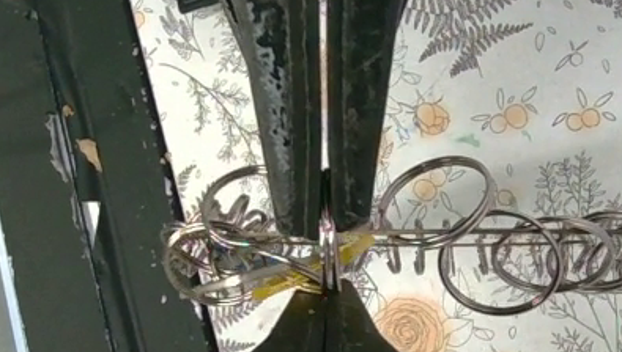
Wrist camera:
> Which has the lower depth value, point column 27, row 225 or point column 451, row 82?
point column 451, row 82
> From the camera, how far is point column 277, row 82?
9.8cm
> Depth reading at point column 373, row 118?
10.1cm
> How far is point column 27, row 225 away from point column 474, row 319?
28.1cm
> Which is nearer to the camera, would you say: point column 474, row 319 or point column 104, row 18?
point column 474, row 319
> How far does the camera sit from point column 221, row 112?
40.6cm
